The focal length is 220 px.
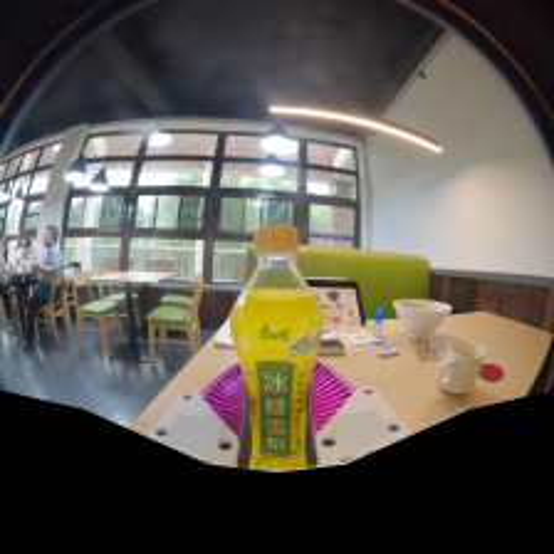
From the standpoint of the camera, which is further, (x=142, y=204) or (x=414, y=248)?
(x=142, y=204)

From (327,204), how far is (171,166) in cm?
248.5

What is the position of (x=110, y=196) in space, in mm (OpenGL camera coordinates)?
(-2558, 1203, -2337)

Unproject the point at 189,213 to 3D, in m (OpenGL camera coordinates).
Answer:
(-1.280, 0.888, -2.831)

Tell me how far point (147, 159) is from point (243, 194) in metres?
1.685

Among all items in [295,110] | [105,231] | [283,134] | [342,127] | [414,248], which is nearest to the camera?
[295,110]

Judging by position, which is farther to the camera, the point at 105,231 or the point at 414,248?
the point at 105,231

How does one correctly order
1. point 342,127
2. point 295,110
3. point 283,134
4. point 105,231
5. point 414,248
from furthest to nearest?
point 342,127, point 105,231, point 414,248, point 283,134, point 295,110

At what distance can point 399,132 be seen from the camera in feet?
3.192

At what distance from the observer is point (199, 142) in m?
2.720

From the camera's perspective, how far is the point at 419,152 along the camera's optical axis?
159.8 centimetres

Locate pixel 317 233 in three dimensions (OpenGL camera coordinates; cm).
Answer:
(59.8, 63.9, -320.5)

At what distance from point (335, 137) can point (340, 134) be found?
123mm

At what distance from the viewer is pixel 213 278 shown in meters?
3.021

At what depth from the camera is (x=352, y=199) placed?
323.3cm

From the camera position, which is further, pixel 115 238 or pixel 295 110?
pixel 115 238

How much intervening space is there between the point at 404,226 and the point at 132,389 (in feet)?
9.969

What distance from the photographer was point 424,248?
69.05 inches

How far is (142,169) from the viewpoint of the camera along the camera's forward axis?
250.6 cm

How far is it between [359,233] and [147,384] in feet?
11.123

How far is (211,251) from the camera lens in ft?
9.733

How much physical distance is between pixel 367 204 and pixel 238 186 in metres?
1.973

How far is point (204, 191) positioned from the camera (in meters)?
2.850
